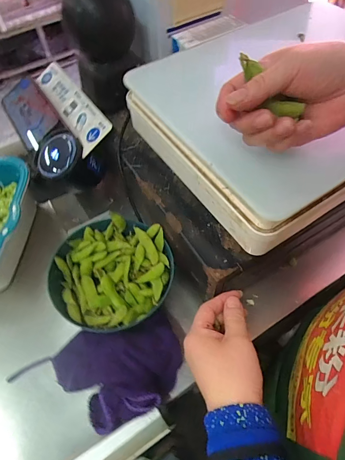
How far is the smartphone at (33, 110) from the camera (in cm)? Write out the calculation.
Edge pixels: (14, 85), (44, 137)
True span parallel to the image plane ≈ 10.0 cm
Span in the image = √((44 - 14)² + (137 - 85)²) = 60 px
Focal length ≈ 310 px
Depth = focal length · true span / span in the image = 310 · 10.0 / 60 = 51.7 cm
